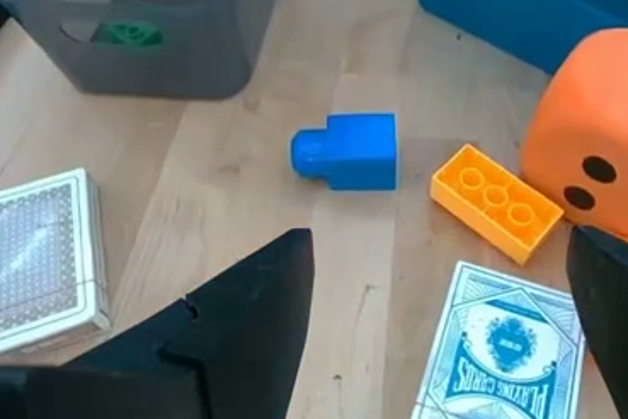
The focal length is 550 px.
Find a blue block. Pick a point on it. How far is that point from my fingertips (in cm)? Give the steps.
Where the fingertips would meet: pixel (436, 245), depth ≈ 11.0 cm
Blue block: pixel (346, 152), depth ≈ 29.8 cm
Forward = object depth − fingertip depth = 29.8 − 11.0 = 18.8 cm
Right of the fingertips ≈ -3.1 cm
Down from the fingertips ≈ -1.7 cm
Distance = √(forward² + right² + down²) = √(18.8² + (-3.1)² + (-1.7)²) = 19.1 cm
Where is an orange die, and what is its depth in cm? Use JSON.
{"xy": [625, 128], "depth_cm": 24.5}
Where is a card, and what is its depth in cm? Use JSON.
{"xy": [497, 346], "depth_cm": 24.8}
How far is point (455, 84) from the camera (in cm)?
36.9
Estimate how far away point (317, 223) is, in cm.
30.7
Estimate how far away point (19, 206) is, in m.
0.29
